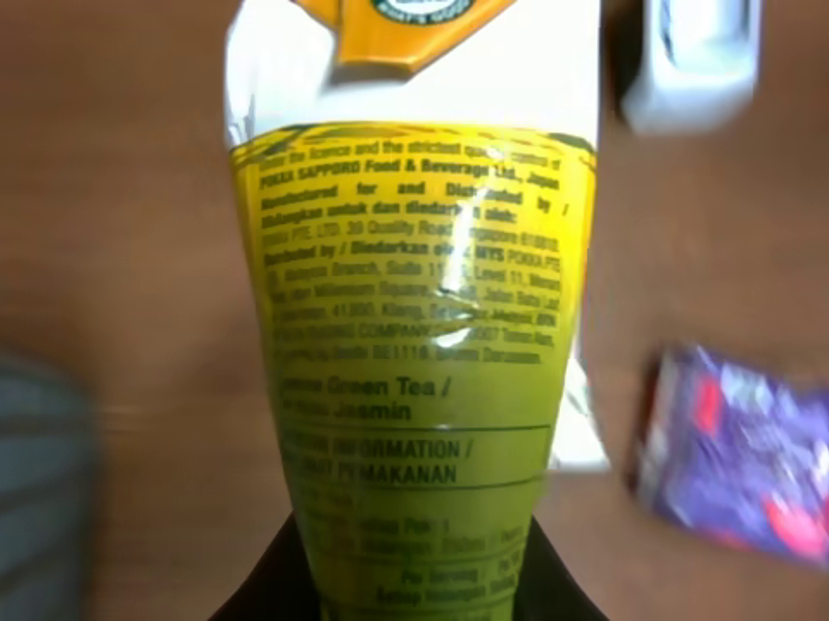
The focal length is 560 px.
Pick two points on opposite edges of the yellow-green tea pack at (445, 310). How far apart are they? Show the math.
Actual size: about 3.7 cm
Edges: (258, 310), (579, 310)
Apparent size = 579 - 258 = 321 px
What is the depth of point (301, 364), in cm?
6.2
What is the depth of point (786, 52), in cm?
50.5
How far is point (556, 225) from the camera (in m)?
0.063
